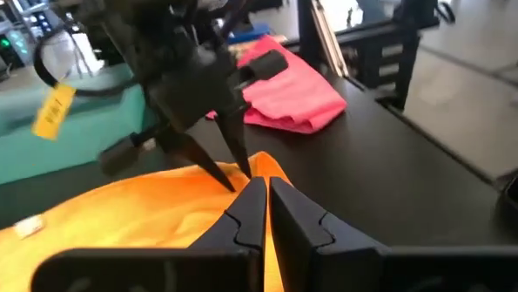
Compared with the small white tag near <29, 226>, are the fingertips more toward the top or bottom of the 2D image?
Top.
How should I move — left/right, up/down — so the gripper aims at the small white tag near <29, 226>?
23.0 cm left and 12.4 cm down.
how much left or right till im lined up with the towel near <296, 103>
6.1 cm right.
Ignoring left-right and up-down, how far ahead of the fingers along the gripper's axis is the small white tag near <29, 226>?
About 14.3 cm.
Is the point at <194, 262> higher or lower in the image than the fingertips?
Lower.
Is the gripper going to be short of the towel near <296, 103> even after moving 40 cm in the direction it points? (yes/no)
No.
